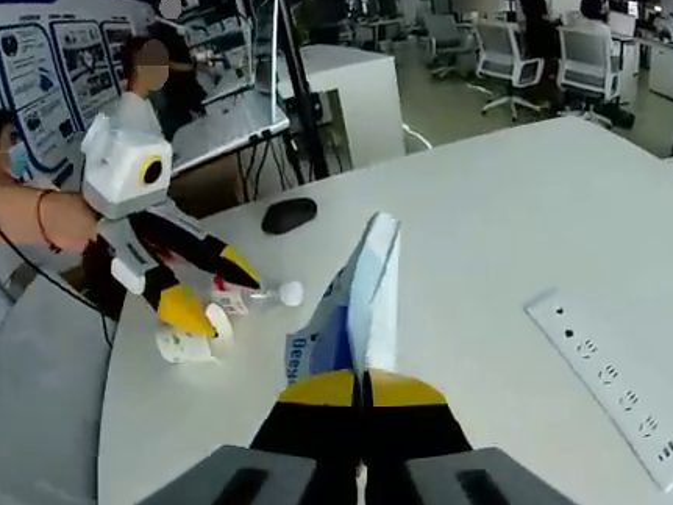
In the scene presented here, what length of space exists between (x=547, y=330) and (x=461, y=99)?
3.523 meters

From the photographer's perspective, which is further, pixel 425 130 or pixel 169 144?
pixel 425 130

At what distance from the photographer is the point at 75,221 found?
225 millimetres

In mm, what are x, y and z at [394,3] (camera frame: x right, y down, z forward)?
(902, -4030, 4189)

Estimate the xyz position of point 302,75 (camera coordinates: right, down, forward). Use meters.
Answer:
(-0.080, -0.385, 0.646)

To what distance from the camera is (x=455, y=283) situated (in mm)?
400

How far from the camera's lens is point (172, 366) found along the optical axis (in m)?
0.382

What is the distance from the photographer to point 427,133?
2598 millimetres

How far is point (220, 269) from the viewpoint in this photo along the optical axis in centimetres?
30.1

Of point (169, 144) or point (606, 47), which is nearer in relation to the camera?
point (169, 144)

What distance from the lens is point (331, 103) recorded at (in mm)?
1918

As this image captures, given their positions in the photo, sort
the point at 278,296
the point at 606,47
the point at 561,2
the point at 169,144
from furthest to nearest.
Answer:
the point at 561,2
the point at 606,47
the point at 278,296
the point at 169,144

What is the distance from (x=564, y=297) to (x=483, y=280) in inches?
4.40

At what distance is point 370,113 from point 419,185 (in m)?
1.546

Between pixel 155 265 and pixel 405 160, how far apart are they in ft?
1.893

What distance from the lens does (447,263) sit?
430mm

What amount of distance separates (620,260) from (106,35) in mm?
4245

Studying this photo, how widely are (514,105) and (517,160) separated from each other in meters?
2.655

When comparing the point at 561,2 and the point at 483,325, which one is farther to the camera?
the point at 561,2

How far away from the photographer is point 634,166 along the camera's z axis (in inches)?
19.21

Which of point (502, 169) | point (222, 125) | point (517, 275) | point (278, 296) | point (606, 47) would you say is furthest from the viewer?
point (606, 47)

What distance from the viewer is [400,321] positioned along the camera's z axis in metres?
0.377

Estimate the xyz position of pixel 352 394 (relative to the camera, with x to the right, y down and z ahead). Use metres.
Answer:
(0.004, 0.041, 0.088)
